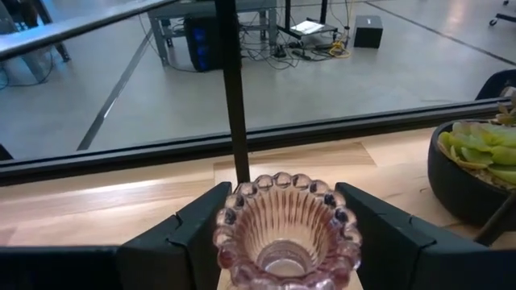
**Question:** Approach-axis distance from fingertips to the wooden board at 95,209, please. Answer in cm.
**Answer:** 11.8 centimetres more.

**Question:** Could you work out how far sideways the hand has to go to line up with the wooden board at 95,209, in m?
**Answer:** Maybe 0.170 metres to the left.

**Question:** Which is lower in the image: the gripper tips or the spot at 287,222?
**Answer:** The spot at 287,222 is lower in the image.

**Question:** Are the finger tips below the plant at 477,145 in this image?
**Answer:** Yes.

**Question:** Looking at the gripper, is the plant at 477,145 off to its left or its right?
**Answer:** Easy: right.

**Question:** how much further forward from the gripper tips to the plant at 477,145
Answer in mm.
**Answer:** 83 millimetres.

